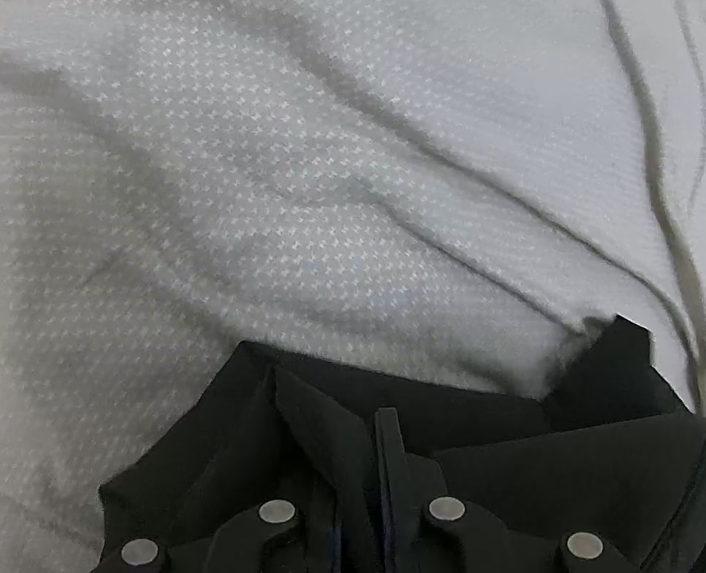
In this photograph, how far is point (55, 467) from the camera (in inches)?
6.44

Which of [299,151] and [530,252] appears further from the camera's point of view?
[530,252]

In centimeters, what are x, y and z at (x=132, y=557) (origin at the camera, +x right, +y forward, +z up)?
(-3.8, 6.0, -4.6)

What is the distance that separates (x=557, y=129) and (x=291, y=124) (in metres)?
0.155

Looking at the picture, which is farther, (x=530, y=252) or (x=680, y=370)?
(x=680, y=370)

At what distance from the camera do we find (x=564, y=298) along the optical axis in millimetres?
244

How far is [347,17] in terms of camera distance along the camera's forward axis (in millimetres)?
175

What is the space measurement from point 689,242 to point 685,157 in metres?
0.070

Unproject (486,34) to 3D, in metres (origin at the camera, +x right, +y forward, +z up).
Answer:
(0.071, 0.208, 0.137)

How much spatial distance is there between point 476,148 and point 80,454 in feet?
0.790

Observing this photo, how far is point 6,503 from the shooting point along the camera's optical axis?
154 mm

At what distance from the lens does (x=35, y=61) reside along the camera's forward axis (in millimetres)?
122

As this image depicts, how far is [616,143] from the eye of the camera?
248mm

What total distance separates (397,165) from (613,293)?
0.173m

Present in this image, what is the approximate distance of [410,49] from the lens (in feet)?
0.636

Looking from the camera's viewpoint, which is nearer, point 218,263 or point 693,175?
point 218,263

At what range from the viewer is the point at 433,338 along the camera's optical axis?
21.9cm

